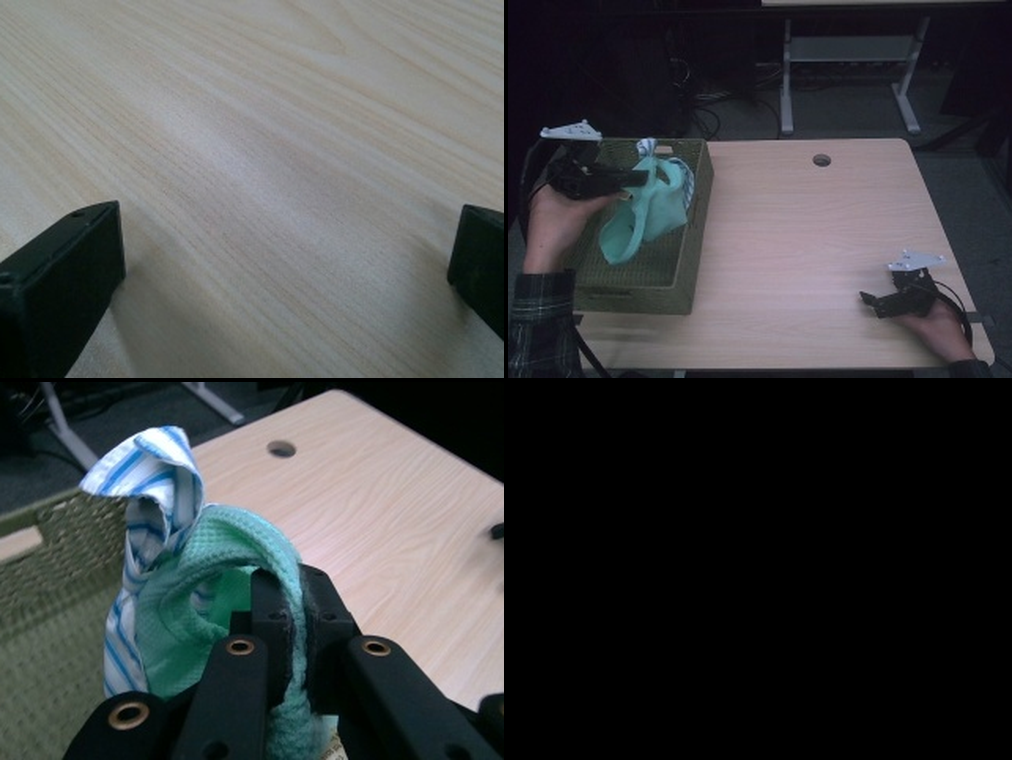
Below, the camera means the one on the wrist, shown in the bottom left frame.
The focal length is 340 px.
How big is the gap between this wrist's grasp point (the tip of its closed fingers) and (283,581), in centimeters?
1.9

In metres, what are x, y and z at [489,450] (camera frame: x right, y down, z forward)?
(1.032, -0.525, 1.462)

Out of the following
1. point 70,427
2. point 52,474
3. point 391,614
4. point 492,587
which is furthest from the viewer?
point 70,427

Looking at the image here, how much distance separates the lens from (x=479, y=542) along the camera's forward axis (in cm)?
49.0

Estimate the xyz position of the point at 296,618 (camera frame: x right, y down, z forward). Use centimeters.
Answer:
(1.2, 1.3, 9.0)

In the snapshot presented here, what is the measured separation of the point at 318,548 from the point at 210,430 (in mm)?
1496

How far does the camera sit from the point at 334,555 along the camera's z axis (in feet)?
1.47

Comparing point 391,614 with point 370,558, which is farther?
point 370,558

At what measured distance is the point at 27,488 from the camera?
1.39 meters

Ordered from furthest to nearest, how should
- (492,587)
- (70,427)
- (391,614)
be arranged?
(70,427) → (492,587) → (391,614)

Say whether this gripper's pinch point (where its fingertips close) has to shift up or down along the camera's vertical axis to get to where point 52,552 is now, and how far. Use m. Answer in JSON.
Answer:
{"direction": "up", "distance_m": 0.026}

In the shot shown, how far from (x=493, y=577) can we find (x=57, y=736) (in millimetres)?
537

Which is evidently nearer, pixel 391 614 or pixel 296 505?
pixel 391 614

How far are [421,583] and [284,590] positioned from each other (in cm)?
40.3

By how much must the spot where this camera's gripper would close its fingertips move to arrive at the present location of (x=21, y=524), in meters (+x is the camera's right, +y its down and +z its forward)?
(-0.217, -0.049, 0.192)

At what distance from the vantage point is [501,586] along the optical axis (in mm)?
446

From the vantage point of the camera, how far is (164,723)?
0.181ft

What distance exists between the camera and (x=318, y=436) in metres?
0.60

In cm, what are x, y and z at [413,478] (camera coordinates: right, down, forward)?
(26.7, -15.3, 56.0)

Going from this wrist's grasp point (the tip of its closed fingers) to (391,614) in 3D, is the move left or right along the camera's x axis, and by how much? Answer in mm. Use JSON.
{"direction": "right", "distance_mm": 156}

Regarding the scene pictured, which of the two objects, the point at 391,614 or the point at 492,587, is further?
the point at 492,587

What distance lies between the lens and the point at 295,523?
47.8 cm

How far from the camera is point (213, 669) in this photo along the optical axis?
6.5 cm

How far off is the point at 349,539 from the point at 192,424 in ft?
5.07

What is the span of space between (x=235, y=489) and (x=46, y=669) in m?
0.33

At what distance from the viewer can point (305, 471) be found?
0.54 metres

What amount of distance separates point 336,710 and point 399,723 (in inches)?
1.29
